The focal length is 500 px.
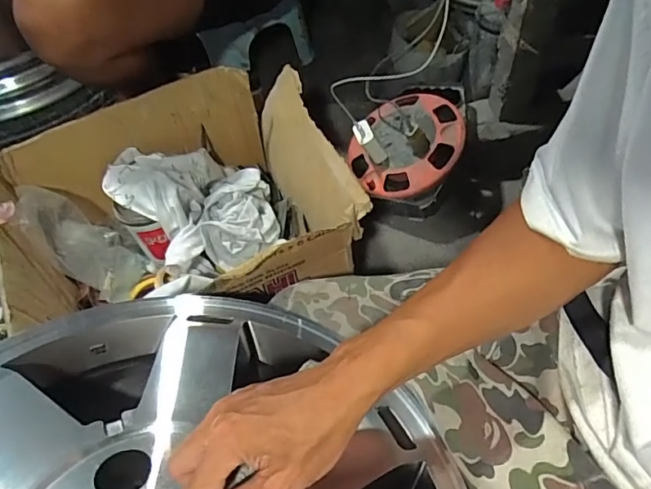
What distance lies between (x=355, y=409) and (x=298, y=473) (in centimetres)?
5.4

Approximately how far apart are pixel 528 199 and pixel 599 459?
0.19 meters

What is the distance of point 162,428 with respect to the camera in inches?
16.25

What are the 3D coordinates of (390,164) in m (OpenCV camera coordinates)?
(0.107, -0.129, 0.813)

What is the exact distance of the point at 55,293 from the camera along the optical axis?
0.67 m

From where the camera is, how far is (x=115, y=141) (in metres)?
0.75

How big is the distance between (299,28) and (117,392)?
82.4cm

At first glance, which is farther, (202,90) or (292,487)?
(202,90)

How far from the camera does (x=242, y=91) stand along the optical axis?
74.3 cm

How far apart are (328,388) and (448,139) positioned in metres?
0.56

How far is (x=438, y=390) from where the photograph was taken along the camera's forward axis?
0.42 m

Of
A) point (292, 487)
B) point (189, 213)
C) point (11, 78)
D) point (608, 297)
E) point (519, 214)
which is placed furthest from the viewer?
point (11, 78)

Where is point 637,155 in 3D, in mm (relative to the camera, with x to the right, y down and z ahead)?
(174, -49, 275)

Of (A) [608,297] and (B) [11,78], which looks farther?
(B) [11,78]

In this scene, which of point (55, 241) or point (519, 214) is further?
point (55, 241)

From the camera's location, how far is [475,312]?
1.149 ft

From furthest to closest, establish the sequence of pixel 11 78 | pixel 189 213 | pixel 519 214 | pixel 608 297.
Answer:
1. pixel 11 78
2. pixel 189 213
3. pixel 608 297
4. pixel 519 214

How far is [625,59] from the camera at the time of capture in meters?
0.28

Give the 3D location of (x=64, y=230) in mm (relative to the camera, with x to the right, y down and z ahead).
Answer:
(-375, -21, 738)

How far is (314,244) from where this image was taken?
0.58 meters

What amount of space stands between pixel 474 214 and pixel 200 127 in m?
0.48

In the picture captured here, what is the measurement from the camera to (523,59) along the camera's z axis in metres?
0.76

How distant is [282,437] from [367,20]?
43.35 inches
